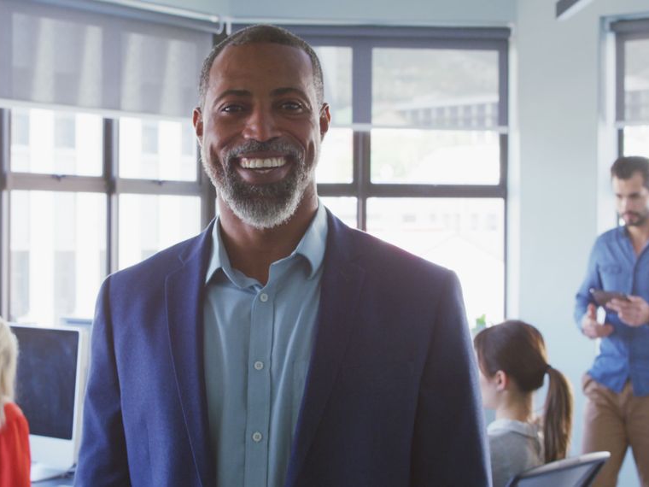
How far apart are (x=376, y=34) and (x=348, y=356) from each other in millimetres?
4404

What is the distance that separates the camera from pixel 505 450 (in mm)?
2530

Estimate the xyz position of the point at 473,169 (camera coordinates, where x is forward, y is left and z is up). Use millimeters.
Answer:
(5638, -919, 456)

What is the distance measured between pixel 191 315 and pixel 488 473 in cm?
48

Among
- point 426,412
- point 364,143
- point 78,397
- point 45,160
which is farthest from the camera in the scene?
point 364,143

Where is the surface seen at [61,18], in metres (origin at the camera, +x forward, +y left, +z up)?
(4.62, 1.37, 1.17)

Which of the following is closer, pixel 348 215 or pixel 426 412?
pixel 426 412

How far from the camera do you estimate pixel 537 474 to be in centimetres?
225

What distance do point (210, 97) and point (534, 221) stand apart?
4215 mm

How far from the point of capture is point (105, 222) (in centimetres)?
496

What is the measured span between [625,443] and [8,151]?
10.5ft

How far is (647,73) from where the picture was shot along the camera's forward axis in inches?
204

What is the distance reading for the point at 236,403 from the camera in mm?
1280

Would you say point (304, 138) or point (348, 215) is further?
point (348, 215)

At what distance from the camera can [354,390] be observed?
1244 millimetres

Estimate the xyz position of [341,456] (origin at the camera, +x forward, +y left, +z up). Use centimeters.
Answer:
(123, -2, -29)

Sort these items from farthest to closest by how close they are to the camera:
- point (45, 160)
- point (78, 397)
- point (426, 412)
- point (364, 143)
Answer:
point (364, 143), point (45, 160), point (78, 397), point (426, 412)

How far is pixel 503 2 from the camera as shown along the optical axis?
5475mm

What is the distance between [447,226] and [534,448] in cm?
313

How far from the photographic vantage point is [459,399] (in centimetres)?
128

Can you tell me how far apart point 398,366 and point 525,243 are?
14.0ft

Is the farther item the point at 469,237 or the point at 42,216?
the point at 469,237

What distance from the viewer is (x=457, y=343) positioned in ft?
4.25
